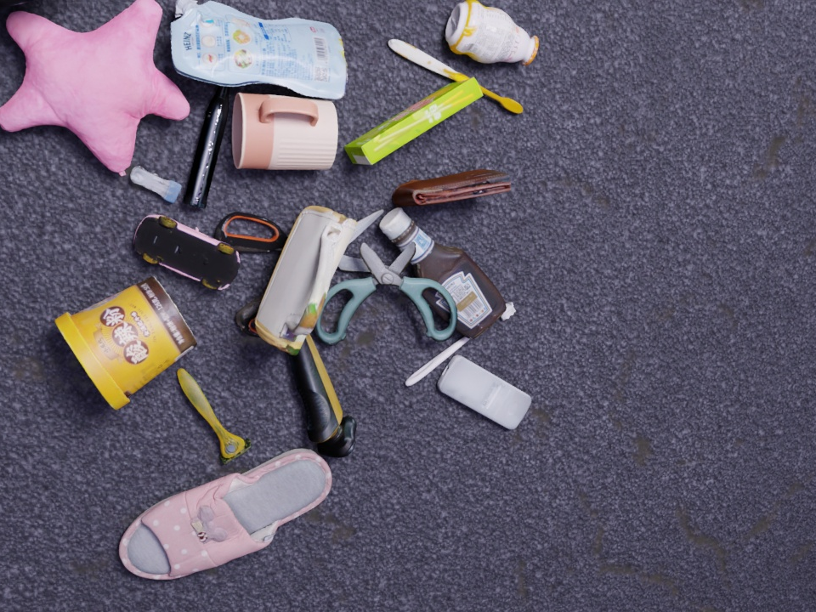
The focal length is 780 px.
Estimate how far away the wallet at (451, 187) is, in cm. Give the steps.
Opposite edges: (391, 197), (509, 178)
Physical size across the line of sight ≈ 14.4 cm
Size in pixels = √((509 - 391)² + (197 - 178)²) = 120 px
Depth = focal length × physical size / size in pixels = 780 × 14.4 / 120 = 93.6 cm
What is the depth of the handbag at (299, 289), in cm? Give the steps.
Opposite edges: (333, 210), (272, 345)
Physical size across the line of sight ≈ 16.2 cm
Size in pixels = √((333 - 272)² + (345 - 210)²) = 148 px
Depth = focal length × physical size / size in pixels = 780 × 16.2 / 148 = 85.4 cm
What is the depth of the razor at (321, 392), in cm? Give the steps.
Opposite edges: (293, 355), (345, 456)
Physical size across the line of sight ≈ 14.2 cm
Size in pixels = √((345 - 293)² + (456 - 355)²) = 114 px
Depth = focal length × physical size / size in pixels = 780 × 14.2 / 114 = 97.2 cm
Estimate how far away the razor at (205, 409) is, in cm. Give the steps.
Opposite edges: (181, 367), (232, 460)
Physical size across the line of sight ≈ 12.9 cm
Size in pixels = √((232 - 181)² + (460 - 367)²) = 106 px
Depth = focal length × physical size / size in pixels = 780 × 12.9 / 106 = 94.9 cm
